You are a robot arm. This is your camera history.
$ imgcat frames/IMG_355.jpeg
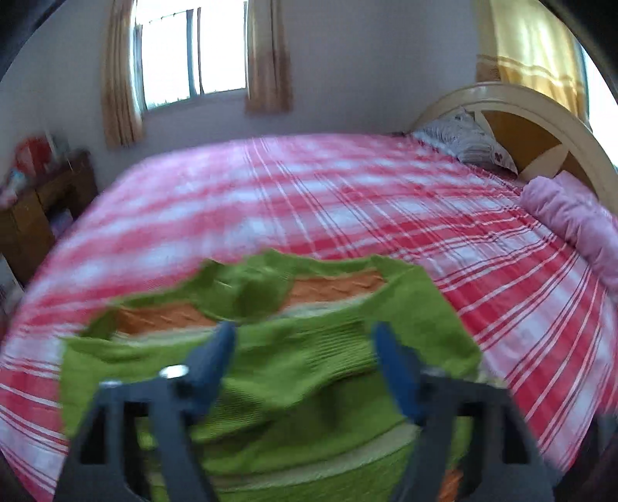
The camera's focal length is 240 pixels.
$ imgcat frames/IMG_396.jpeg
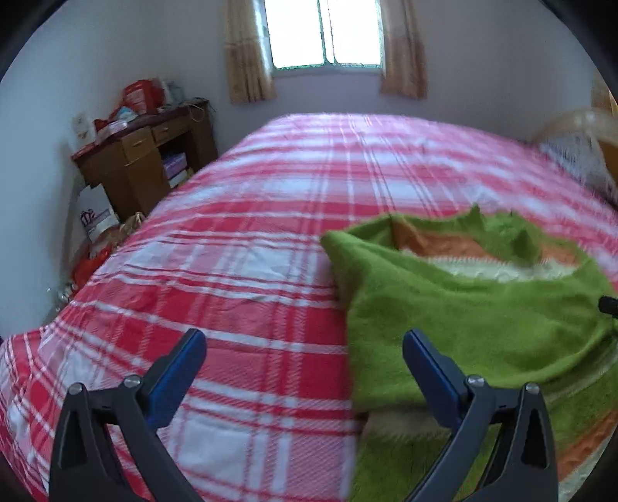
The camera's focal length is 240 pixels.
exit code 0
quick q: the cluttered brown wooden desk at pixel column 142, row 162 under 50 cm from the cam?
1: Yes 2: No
2
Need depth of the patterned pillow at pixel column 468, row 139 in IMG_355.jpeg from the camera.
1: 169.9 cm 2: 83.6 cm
2
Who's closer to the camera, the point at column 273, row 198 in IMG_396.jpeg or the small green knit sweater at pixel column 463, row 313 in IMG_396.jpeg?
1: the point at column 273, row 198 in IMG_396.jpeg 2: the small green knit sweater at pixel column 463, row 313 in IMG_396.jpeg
2
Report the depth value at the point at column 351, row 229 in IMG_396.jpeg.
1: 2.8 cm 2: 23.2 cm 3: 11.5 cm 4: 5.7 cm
2
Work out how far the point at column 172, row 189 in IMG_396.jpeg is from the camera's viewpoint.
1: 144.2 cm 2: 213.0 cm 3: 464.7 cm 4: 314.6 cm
1
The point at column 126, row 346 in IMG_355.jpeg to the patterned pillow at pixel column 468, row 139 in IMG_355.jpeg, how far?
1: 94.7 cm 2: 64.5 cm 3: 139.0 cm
3
